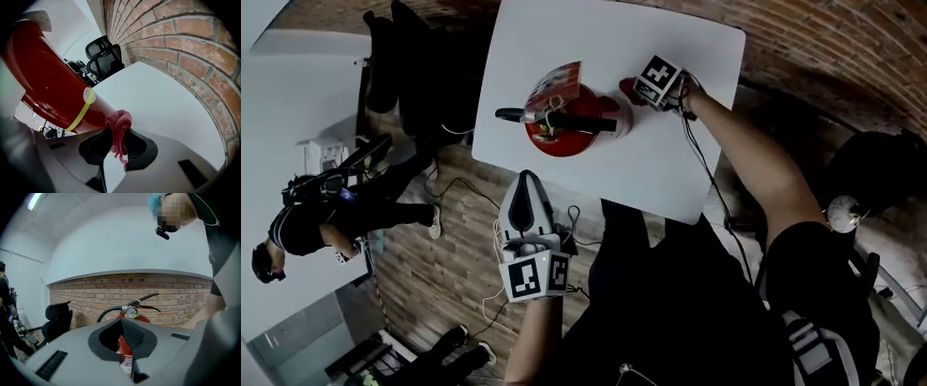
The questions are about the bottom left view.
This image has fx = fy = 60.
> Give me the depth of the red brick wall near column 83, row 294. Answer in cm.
Maybe 69.2 centimetres.
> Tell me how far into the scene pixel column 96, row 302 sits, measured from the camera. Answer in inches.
Somewhere near 25.0 inches.
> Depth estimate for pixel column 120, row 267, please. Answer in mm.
That's 442 millimetres.
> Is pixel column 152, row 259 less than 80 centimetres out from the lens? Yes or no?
yes
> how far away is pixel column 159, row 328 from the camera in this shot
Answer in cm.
About 5.8 centimetres.
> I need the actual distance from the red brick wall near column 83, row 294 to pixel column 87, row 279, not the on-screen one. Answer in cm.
About 21.5 centimetres apart.
